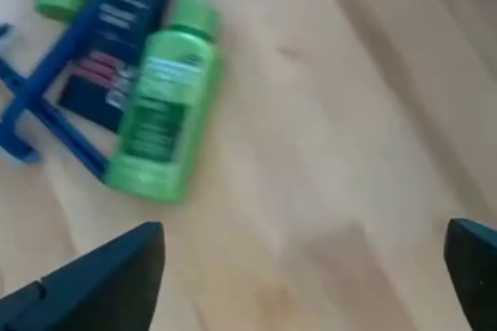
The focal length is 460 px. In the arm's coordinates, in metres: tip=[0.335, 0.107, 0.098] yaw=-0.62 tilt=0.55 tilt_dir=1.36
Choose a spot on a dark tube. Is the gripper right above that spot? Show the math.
Dark tube: at (113, 21)
Where the gripper would land: (352, 244)
Error right in the image ≈ -0.116 m
Error up in the image ≈ 0.113 m
Image right, in the arm's axes = (cos(yaw), sin(yaw)) = (cos(-0.62), sin(-0.62)) = (0.814, -0.581)
Image up, in the arm's axes = (-sin(yaw), cos(yaw)) = (0.581, 0.814)
Move = error right × image right + error up × image up = -0.116 × (0.814, -0.581) + 0.113 × (0.581, 0.814) = (-0.029, 0.159) m
Goal = tip + move = (0.335, 0.107) + (-0.029, 0.159) = (0.306, 0.266) m
Length of the move = √((-0.029)² + 0.159²) = 0.162 m
Lined up (within 0.02 m)? 0.162 ≥ 0.02, so no
